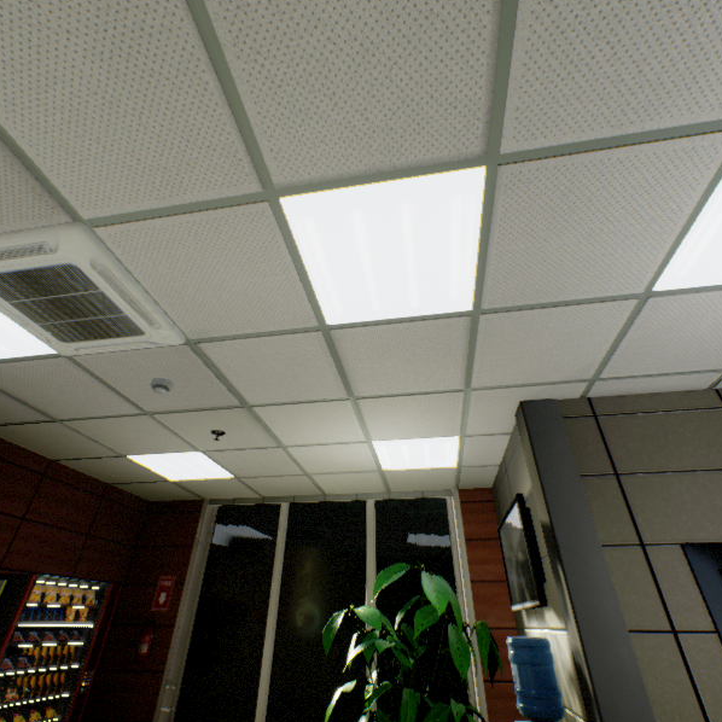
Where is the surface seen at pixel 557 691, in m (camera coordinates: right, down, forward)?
(1.36, 2.29, 2.70)

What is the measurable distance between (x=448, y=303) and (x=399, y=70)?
4.26ft

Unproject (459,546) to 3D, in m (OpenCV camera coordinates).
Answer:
(1.35, 2.54, 5.31)

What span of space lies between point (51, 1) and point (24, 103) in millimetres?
422

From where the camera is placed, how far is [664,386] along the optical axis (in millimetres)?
3231

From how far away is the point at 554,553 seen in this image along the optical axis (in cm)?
284

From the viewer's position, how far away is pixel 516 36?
1.31m

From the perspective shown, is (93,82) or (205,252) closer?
(93,82)

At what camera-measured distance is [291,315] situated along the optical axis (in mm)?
2521

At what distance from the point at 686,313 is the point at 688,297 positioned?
6.5 inches

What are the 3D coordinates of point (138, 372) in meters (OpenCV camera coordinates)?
(-1.79, 0.09, 3.11)

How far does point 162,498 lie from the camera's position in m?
6.26

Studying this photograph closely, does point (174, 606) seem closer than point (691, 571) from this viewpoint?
No

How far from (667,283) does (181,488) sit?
618cm

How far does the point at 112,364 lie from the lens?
3.01 m

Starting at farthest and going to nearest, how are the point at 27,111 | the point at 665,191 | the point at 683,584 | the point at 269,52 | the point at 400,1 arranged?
the point at 683,584 → the point at 665,191 → the point at 27,111 → the point at 269,52 → the point at 400,1

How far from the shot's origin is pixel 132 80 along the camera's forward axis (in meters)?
1.43

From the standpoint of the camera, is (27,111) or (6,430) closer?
(27,111)

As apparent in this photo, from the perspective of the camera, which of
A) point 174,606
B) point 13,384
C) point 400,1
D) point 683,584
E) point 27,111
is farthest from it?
point 174,606

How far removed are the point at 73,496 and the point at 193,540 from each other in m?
1.79

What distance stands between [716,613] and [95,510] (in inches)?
262

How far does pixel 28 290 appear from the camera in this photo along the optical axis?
2269 mm

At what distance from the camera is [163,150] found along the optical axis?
1.64 m
